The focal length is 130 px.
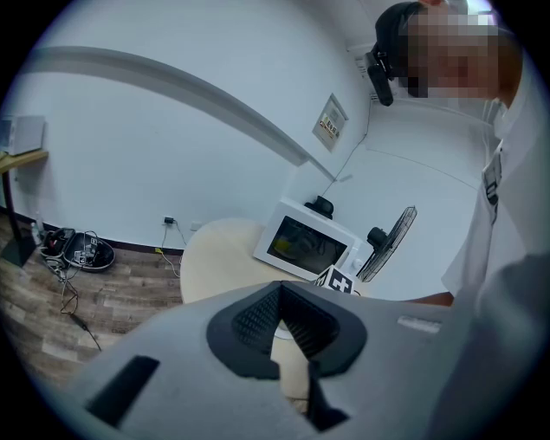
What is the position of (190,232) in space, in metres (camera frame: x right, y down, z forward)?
(-0.811, 0.122, 1.137)

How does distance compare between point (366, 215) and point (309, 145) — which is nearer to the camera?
point (309, 145)

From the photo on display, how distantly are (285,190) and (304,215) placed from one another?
3.672ft

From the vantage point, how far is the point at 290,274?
0.519 metres

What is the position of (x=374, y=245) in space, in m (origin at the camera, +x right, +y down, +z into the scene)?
(0.886, 0.230, 0.987)

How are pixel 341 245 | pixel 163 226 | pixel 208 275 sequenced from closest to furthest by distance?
1. pixel 208 275
2. pixel 341 245
3. pixel 163 226

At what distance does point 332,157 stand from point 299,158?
1.519ft

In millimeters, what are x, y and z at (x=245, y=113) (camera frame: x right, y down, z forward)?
(-238, -860, 862)

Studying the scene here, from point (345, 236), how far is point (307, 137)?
112.6 centimetres

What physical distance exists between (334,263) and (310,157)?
3.993 ft

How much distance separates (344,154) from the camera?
1568 mm

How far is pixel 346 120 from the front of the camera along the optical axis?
4.258 feet

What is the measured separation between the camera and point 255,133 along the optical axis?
1.028 m

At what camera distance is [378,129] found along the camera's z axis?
137.2 centimetres

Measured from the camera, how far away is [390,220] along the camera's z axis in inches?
48.25

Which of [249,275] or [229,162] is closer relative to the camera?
[249,275]

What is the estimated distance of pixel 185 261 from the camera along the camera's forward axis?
0.335 meters

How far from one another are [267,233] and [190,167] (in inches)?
35.12

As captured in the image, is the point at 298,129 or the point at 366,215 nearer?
the point at 298,129

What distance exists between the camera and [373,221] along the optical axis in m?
1.363

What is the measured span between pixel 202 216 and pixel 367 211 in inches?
73.26

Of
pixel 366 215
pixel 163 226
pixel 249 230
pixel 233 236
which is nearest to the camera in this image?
pixel 233 236

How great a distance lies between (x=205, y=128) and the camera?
2.645 ft
